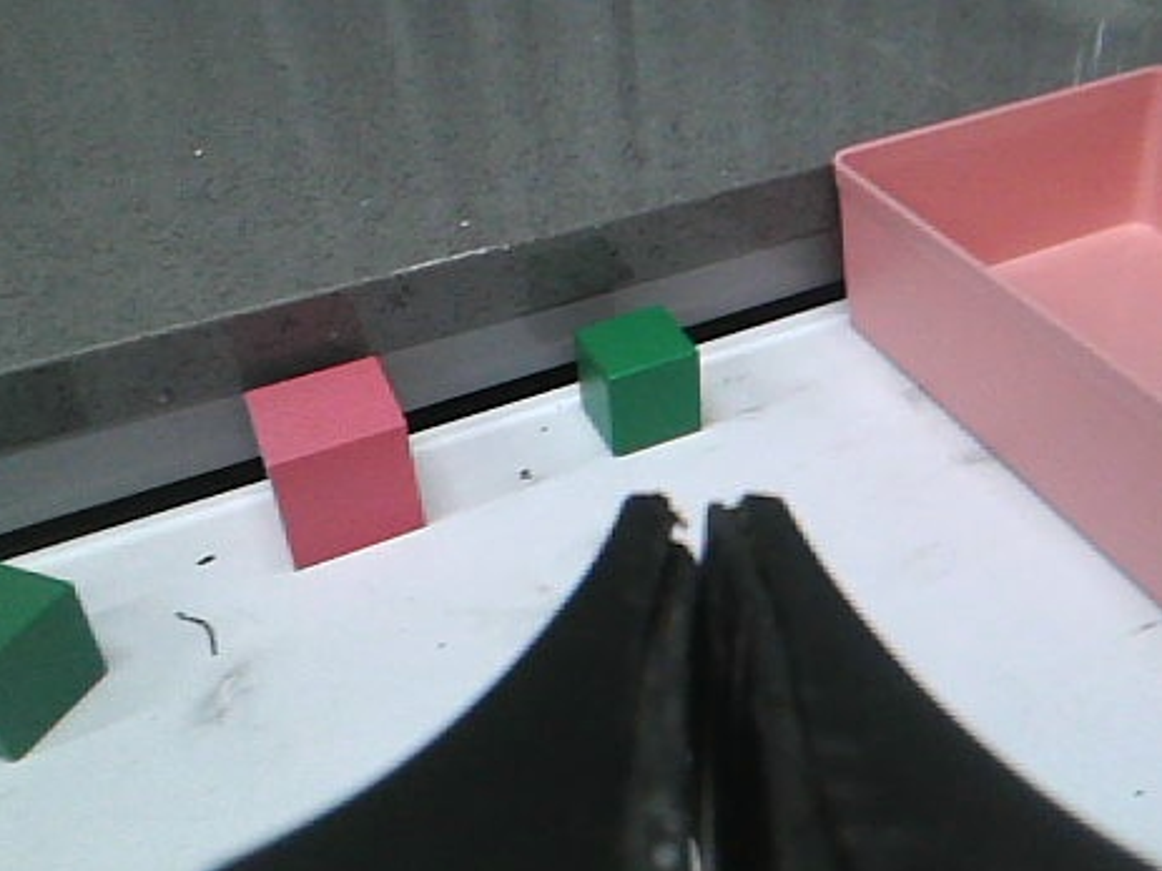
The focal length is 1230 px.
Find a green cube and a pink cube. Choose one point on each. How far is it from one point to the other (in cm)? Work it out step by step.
Green cube: at (3, 646), depth: about 45.4 cm
Pink cube: at (332, 435), depth: about 53.3 cm
Difference across the image: about 11.7 cm
Depth difference = 53.3 - 45.4 = 7.9 cm
Distance = sqrt(difference across the image^2 + depth difference^2) = sqrt(11.7^2 + 7.9^2) = 14.1 cm
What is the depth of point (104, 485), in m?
0.571
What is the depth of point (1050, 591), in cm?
52.0
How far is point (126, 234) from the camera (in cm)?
62.4
